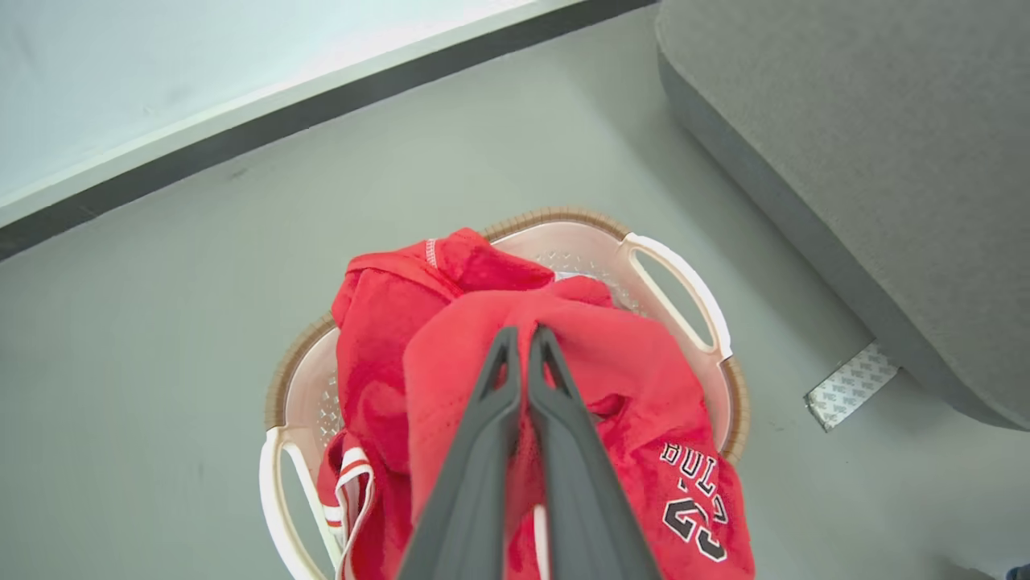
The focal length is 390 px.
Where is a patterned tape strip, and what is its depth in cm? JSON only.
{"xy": [850, 385], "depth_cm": 42.7}
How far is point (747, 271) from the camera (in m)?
0.48
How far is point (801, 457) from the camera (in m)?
0.40
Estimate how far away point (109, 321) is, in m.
0.45
